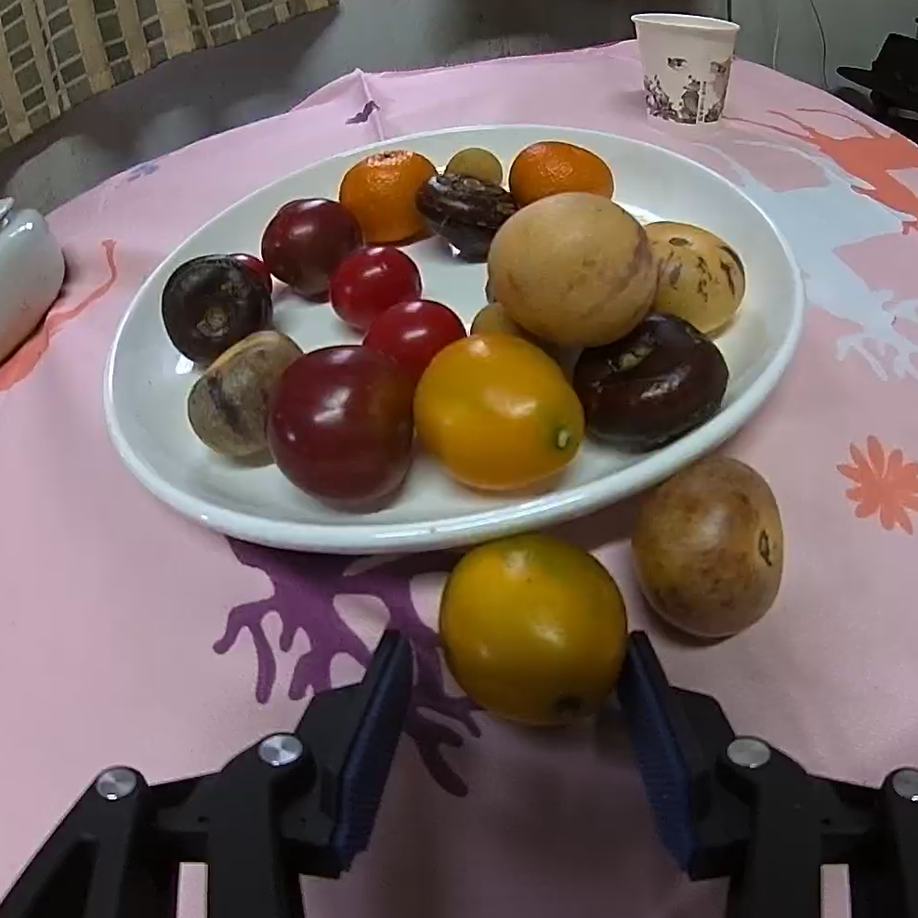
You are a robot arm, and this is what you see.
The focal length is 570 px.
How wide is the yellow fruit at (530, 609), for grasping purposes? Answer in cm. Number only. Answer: 3.6
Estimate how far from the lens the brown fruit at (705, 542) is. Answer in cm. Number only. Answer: 11.3
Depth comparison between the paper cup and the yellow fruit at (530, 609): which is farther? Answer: paper cup
